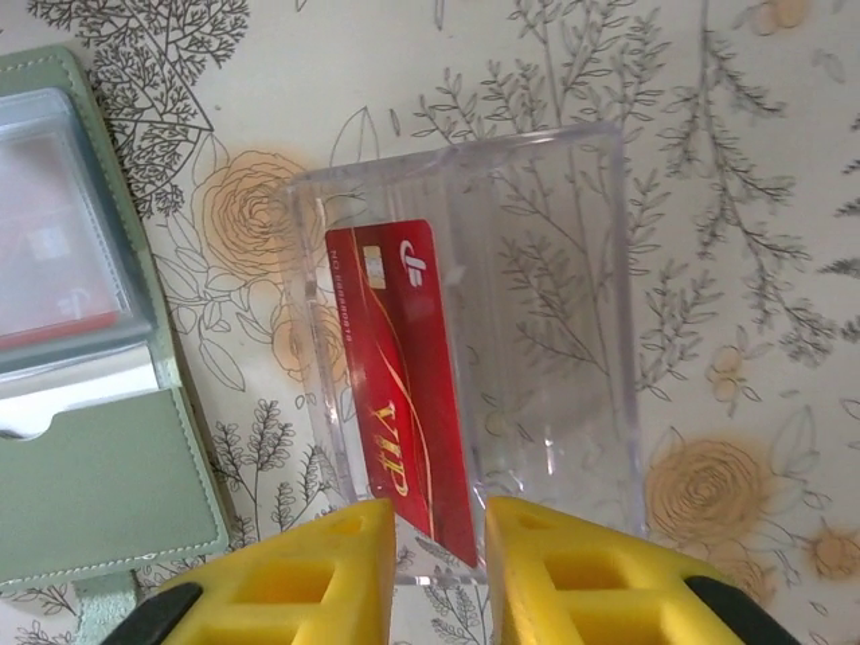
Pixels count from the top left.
In centimetres, what are the coordinates of the red credit card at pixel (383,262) in a camera-aligned frame (x forward, y right, z up) whose origin is the gripper's fingertip point?
Answer: (3.6, -1.4, 5.0)
